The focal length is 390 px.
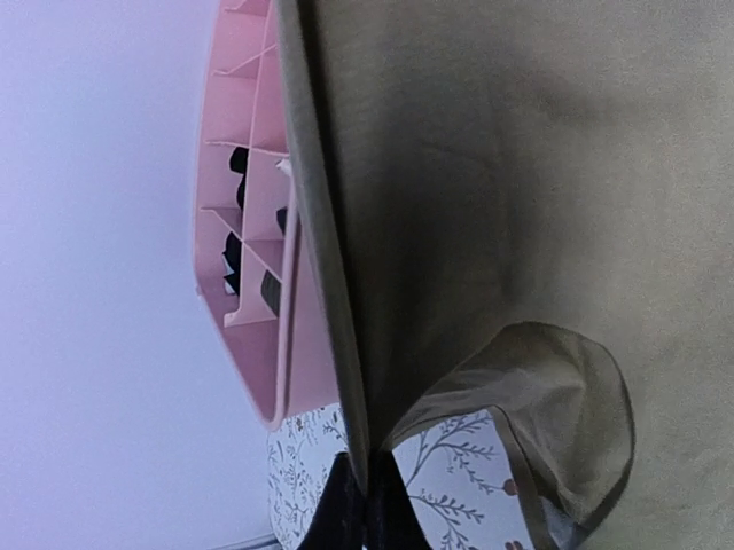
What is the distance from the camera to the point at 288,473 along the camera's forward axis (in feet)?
1.33

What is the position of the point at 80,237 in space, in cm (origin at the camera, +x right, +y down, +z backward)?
(-24.9, -2.8, -28.2)

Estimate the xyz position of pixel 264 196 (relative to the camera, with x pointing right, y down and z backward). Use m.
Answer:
(-0.062, -0.045, -0.234)

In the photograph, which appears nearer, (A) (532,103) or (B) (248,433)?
(A) (532,103)

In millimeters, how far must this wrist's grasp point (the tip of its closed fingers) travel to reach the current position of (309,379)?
67

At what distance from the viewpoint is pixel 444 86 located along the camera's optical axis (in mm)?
136

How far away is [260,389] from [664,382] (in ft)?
0.59

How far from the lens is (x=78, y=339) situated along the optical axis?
0.30 m

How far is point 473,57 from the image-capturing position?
13.4 centimetres

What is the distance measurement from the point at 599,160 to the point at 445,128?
57 millimetres

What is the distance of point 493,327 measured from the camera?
134 millimetres

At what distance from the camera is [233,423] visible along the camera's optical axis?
42.8 centimetres

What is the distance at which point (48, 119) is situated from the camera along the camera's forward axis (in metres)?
0.23

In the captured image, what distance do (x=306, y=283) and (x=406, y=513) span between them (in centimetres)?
9.0

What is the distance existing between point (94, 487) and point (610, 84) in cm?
58.6

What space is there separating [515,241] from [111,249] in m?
0.33

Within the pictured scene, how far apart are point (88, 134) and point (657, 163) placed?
1.210ft

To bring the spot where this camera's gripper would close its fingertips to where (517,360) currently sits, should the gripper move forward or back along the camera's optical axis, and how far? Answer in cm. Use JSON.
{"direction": "forward", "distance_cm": 3.4}

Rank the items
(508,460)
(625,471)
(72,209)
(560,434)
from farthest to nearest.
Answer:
1. (72,209)
2. (508,460)
3. (560,434)
4. (625,471)

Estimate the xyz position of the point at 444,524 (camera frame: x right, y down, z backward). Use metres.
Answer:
(0.046, 0.146, -0.189)

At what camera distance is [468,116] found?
13.7 centimetres

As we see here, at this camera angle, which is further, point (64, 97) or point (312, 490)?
point (312, 490)

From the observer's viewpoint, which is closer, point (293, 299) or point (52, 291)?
point (293, 299)

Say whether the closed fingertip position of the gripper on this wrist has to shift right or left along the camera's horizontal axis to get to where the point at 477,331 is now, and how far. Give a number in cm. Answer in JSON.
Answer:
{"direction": "right", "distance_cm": 4.0}

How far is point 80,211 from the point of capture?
0.903ft

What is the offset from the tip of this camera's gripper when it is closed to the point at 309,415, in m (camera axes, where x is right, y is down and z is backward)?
(-0.050, 0.081, -0.244)

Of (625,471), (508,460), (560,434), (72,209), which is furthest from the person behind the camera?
(72,209)
